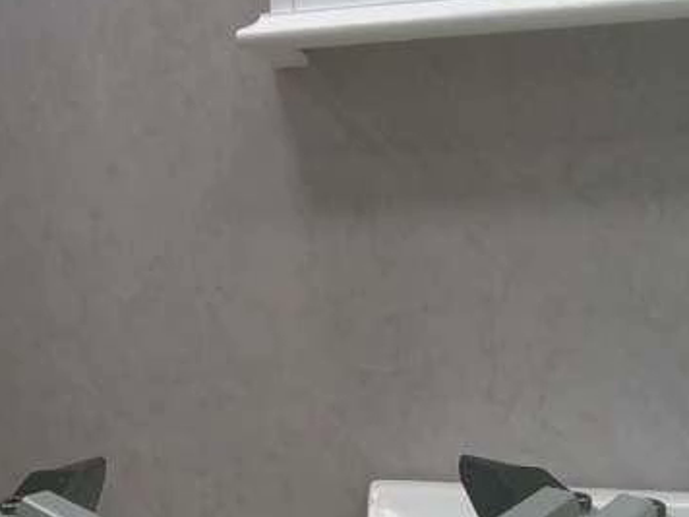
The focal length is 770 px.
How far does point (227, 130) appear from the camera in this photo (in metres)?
0.667

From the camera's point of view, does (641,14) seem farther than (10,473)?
No

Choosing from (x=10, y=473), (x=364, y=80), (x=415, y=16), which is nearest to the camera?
(x=415, y=16)

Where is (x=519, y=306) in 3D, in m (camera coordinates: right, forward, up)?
(0.144, 0.658, -0.041)

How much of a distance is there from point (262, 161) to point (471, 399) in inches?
10.83

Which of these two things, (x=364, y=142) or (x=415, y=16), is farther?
(x=364, y=142)

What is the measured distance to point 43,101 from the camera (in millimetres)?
681

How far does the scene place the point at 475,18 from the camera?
0.518 meters

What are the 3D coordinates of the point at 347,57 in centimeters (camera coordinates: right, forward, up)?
(0.1, 65.0, 16.8)

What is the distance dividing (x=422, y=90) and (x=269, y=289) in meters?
0.213

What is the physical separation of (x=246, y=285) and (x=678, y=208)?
357mm

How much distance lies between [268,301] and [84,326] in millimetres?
183

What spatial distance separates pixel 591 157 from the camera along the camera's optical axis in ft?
2.095

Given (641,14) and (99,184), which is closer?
(641,14)

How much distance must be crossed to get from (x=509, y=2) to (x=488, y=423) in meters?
0.346

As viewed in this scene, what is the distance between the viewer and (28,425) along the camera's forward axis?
720 mm

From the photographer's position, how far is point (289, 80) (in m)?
0.657

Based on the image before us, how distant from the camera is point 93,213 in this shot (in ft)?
2.259

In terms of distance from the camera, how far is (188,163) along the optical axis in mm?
674

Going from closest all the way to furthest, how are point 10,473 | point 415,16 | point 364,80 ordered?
point 415,16 < point 364,80 < point 10,473

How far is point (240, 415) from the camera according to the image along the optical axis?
2.282 feet

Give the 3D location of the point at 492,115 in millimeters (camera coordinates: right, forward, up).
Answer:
(118, 643, 116)

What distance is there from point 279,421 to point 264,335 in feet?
0.265
